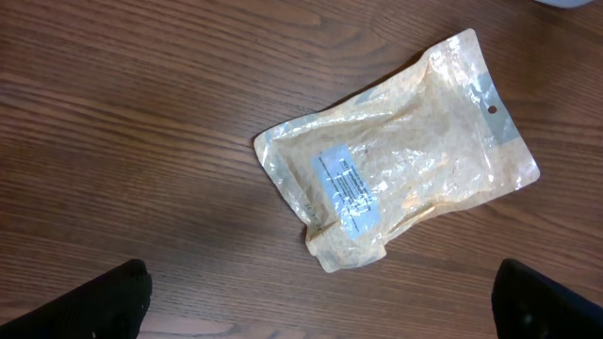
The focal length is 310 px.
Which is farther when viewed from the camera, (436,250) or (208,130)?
(436,250)

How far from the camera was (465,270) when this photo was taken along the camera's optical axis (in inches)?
12.65

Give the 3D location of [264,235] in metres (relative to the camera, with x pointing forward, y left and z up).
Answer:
(0.272, 0.034, -0.058)

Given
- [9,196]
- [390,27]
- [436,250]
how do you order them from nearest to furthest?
[9,196] < [390,27] < [436,250]

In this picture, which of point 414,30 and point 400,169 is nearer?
point 400,169

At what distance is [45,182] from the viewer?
0.232 m

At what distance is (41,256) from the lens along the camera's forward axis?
9.25 inches

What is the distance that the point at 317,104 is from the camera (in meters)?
0.276

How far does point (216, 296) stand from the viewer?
266 millimetres

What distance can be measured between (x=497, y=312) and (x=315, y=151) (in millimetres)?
184

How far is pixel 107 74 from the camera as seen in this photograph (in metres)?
0.237

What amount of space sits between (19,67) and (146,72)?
8.7 centimetres

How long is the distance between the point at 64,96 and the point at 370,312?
324 mm

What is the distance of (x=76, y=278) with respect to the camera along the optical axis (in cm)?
24.1

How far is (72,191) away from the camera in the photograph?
237 millimetres

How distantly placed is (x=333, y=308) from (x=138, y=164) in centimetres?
21.6

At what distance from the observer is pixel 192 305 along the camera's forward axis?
0.262 meters

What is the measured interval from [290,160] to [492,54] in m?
0.239

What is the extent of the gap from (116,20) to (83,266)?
196 mm

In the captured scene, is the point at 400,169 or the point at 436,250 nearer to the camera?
the point at 400,169

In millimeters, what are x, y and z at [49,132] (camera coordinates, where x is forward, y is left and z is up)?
(231, 193, 30)

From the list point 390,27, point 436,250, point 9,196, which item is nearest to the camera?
point 9,196

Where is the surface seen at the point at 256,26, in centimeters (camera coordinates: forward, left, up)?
(26.0, 3.9, 12.3)
